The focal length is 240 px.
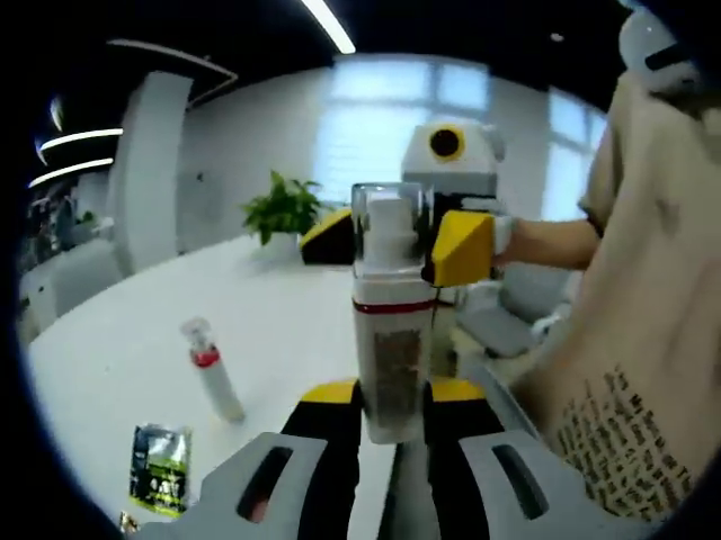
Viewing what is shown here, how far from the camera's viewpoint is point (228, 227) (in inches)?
93.91

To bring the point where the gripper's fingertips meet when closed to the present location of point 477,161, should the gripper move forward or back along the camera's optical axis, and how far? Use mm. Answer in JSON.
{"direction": "forward", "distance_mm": 28}

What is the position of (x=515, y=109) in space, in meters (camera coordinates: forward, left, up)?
(1.643, -1.286, 1.637)

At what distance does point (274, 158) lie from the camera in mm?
2097

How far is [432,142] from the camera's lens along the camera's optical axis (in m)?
0.161

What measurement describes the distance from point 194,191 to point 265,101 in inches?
58.37

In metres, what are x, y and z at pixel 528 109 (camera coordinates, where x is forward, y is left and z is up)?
(1.608, -1.444, 1.666)

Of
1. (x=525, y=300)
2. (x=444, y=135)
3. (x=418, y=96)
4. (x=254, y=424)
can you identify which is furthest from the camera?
(x=418, y=96)

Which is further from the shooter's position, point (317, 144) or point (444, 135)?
point (317, 144)

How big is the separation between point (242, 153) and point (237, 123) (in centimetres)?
45.0

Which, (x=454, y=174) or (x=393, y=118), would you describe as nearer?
(x=454, y=174)

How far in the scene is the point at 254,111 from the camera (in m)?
1.933

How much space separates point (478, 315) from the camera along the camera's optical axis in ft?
4.622

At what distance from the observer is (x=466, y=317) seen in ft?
4.553

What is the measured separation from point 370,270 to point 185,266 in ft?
3.693

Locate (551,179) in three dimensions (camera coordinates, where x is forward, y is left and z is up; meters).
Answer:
(1.805, -1.669, 0.973)

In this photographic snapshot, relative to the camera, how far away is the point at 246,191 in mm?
2231

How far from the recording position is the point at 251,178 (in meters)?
2.177

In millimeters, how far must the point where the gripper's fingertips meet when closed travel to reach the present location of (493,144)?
187

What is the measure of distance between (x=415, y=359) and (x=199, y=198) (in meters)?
3.404

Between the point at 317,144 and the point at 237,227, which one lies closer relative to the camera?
the point at 317,144

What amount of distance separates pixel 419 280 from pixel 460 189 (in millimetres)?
124

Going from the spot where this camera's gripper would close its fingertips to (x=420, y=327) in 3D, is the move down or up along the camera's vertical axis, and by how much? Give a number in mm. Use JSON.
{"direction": "up", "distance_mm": 34}

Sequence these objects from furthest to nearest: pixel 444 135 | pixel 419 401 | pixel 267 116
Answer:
1. pixel 267 116
2. pixel 444 135
3. pixel 419 401

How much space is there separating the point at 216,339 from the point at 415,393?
20.76 inches

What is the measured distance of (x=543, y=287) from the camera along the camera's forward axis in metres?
1.280

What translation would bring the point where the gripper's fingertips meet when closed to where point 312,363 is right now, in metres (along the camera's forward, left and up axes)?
(0.306, 0.135, -0.118)
